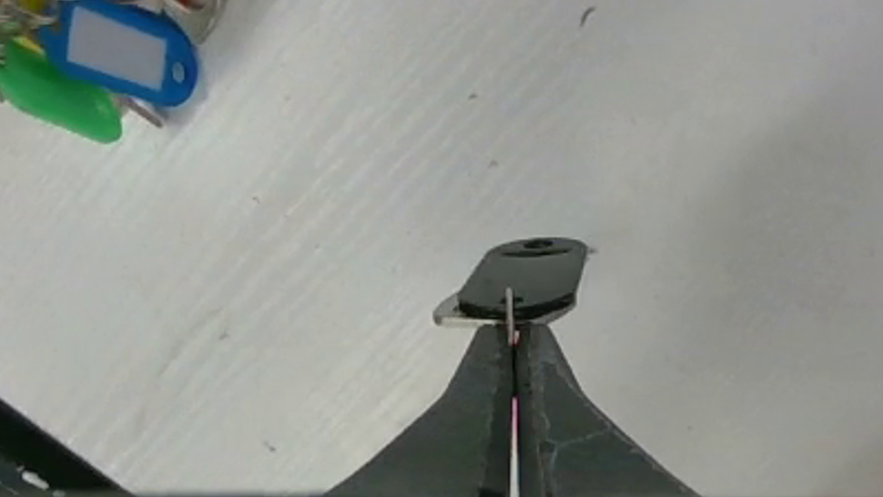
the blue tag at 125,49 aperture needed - 2.2 cm
